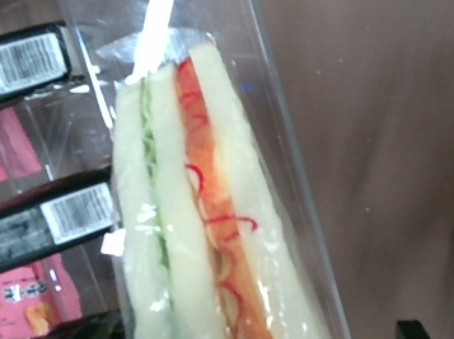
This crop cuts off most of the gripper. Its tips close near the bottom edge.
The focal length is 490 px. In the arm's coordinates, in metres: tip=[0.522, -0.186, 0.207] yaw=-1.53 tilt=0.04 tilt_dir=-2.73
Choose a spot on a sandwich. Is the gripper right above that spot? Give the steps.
Sandwich: at (209, 273)
Spot straight below the gripper: (257, 326)
Offset right in the picture ≈ -0.013 m
Offset up in the picture ≈ 0.022 m
Picture right, in the arm's axes = (cos(yaw), sin(yaw)) = (cos(-1.53), sin(-1.53)) = (0.041, -0.999)
Picture up, in the arm's axes = (-sin(yaw), cos(yaw)) = (0.999, 0.041)
Move = offset right × picture right + offset up × picture up = -0.013 × (0.041, -0.999) + 0.022 × (0.999, 0.041) = (0.021, 0.014) m
New position = tip + move = (0.522, -0.186) + (0.021, 0.014) = (0.543, -0.172) m
Length of the move = √(0.021² + 0.014²) = 0.025 m
Lined up (within 0.02 m)? 0.025 ≥ 0.02, so no
